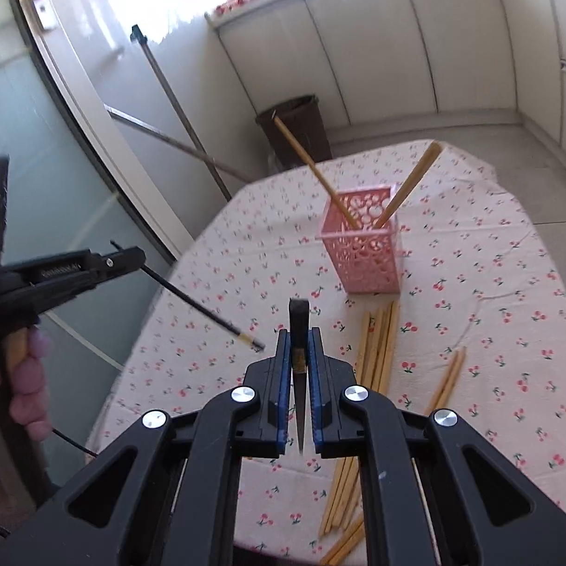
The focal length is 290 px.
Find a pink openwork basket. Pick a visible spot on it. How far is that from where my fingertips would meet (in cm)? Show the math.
Where the fingertips would meet: at (301, 348), depth ≈ 12.9 cm
Pink openwork basket: at (367, 256), depth ≈ 28.2 cm
Forward = object depth - fingertip depth = 28.2 - 12.9 = 15.3 cm
Right of the fingertips ≈ 6.8 cm
Down from the fingertips ≈ -4.9 cm
Straight-line distance = √(forward² + right² + down²) = √(15.3² + 6.8² + (-4.9)²) = 17.4 cm
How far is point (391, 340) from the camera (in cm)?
27.4
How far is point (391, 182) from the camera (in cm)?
45.4
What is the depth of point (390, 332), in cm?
28.1
